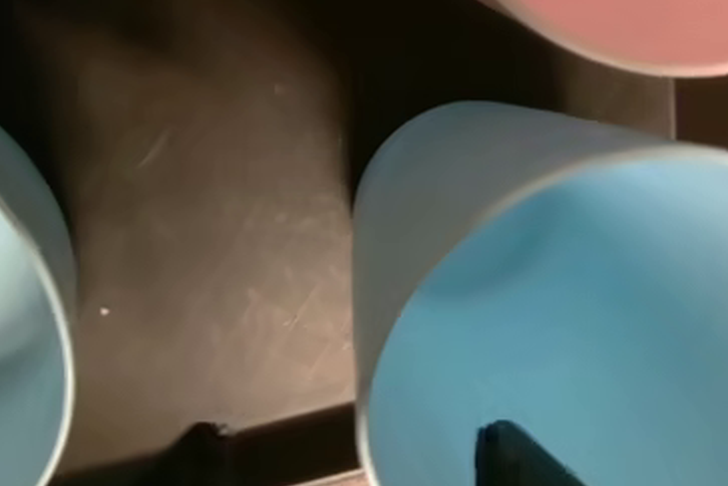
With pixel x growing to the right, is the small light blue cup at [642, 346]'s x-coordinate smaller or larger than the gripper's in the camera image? larger
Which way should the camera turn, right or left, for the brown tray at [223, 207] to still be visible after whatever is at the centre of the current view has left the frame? left
